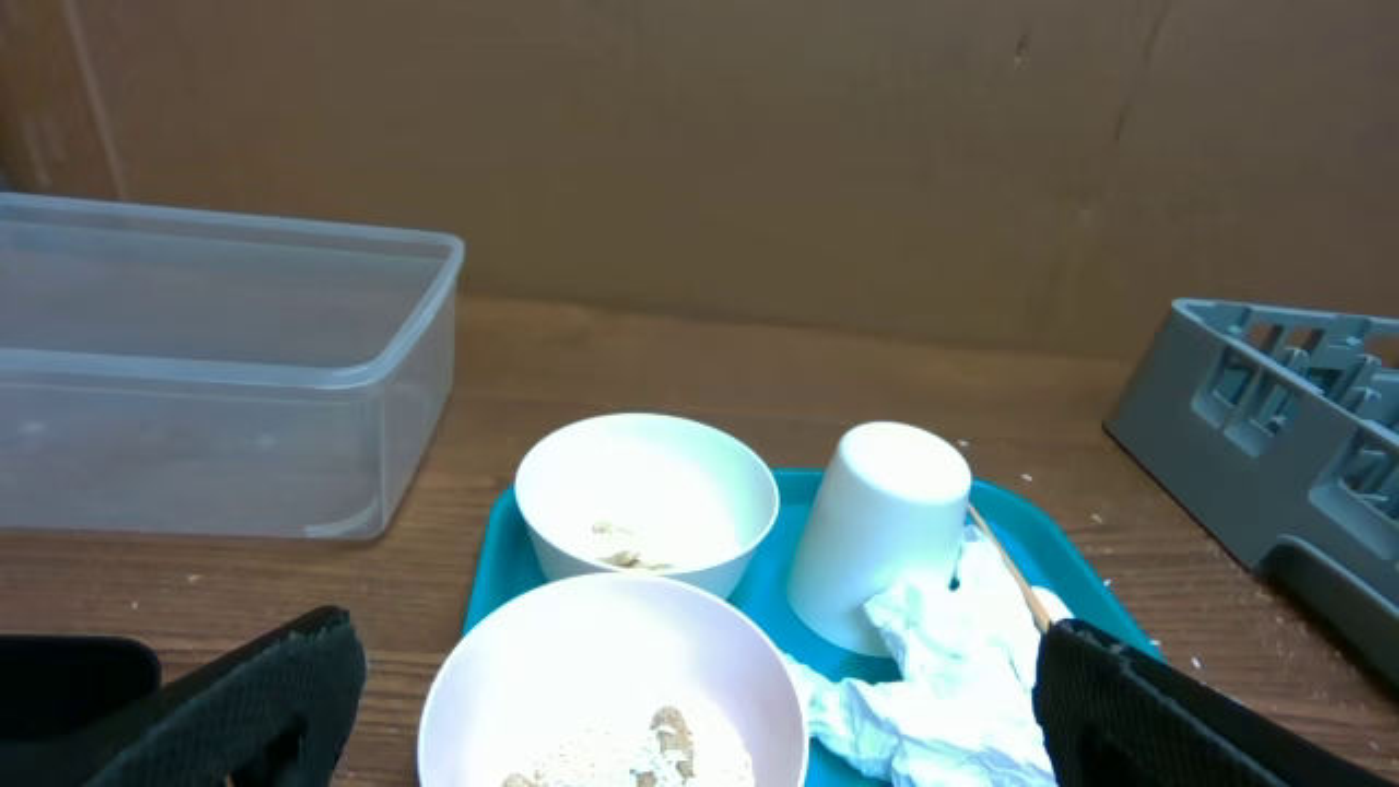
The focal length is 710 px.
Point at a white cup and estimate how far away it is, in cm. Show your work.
Position in the image: (886, 523)
Edges: (844, 646), (922, 432)
Size in pixels = sqrt((922 - 844)**2 + (646 - 432)**2) = 228 px
Physical size ~ 10.0 cm
Distance = focal length * physical size / size in pixels = 710 * 10.0 / 228 = 31.1 cm
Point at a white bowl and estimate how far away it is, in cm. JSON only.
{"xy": [608, 645], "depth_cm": 25.6}
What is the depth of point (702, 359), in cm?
55.1
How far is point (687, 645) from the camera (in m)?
0.26
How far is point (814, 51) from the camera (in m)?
0.52
